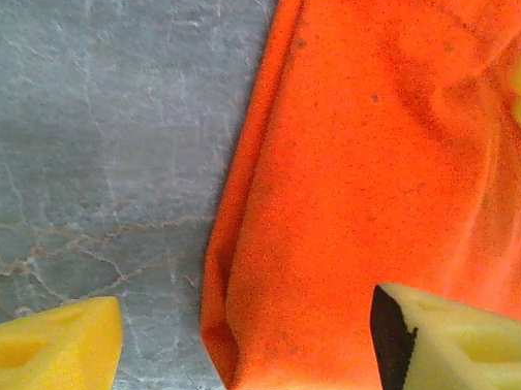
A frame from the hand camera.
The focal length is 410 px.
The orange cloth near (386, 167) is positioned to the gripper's right.
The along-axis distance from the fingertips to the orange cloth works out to seven centimetres.
